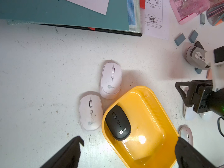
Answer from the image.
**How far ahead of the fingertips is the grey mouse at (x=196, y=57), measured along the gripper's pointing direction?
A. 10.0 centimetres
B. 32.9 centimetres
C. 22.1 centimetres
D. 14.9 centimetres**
B

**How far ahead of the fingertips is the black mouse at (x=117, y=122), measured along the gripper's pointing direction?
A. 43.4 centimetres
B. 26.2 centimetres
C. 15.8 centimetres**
C

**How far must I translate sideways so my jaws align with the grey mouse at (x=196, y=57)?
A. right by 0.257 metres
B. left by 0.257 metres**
A

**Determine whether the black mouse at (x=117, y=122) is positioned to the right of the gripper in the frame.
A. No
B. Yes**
A

